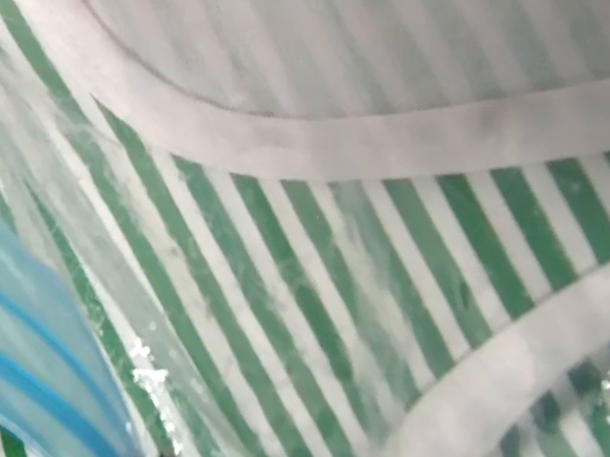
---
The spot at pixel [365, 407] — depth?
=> 157 millimetres
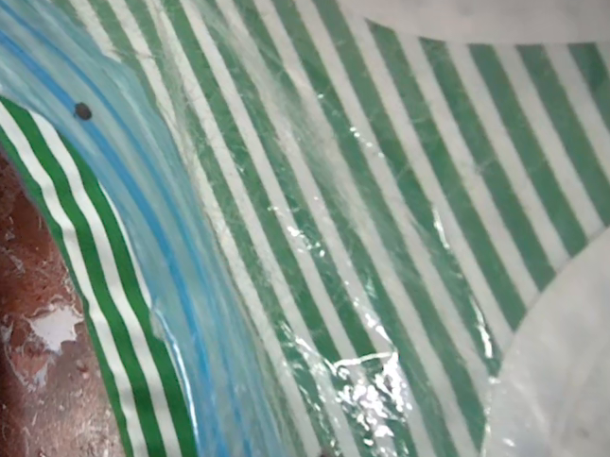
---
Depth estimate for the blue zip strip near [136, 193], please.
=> 179 millimetres
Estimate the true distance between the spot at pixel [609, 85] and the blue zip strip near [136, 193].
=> 120 millimetres
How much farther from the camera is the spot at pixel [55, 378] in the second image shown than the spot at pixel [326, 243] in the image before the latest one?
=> 73 millimetres
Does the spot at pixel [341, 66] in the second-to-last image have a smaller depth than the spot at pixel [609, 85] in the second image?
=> yes
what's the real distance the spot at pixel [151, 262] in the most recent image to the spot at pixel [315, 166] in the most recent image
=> 54 millimetres
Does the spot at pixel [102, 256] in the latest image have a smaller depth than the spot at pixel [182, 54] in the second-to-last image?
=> no
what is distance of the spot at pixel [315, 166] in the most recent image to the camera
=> 185 millimetres
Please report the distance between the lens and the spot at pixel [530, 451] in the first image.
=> 159 millimetres
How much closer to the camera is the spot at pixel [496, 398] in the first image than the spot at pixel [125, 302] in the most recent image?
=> 36 millimetres
